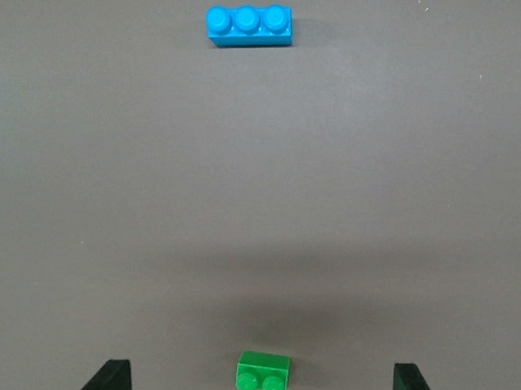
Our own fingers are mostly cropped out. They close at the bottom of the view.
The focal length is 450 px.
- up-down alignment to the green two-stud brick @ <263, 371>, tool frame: down by 18 cm
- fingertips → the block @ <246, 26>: 41 cm
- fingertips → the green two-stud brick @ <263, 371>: 41 cm
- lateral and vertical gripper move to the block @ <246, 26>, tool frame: left by 4 cm, up by 23 cm
